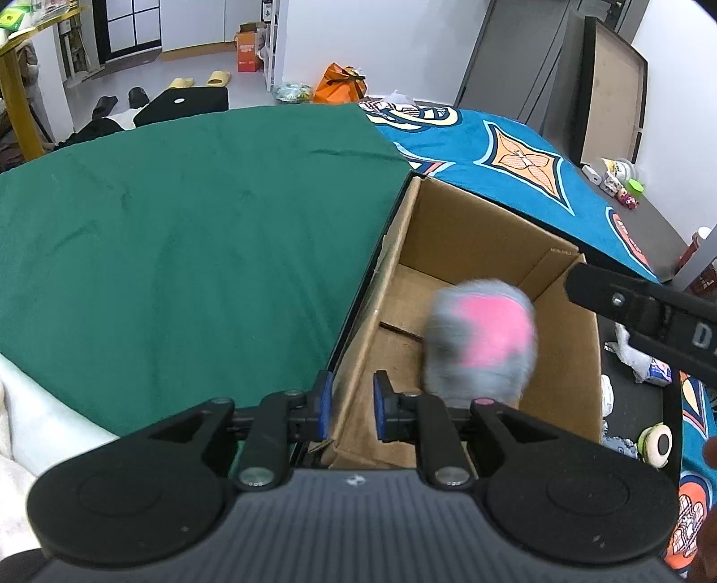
The surface at column 425, row 92 sits deeper in the scene than the surface at column 277, row 31, by 318 millimeters.
From where the picture was taken, the surface at column 572, row 253 is about 228 millimeters away.
Measured from the camera, the surface at column 71, row 329 is 230 millimeters away.
The straight-line distance between the surface at column 438, row 233 and the surface at column 492, row 151 is 343 millimeters.
The surface at column 438, row 233 sits 262 millimeters from the camera.
From the viewpoint of this photo, the surface at column 492, row 151 is 492 millimeters away.
The distance from the camera to the surface at column 488, row 107 is 1306 millimeters.
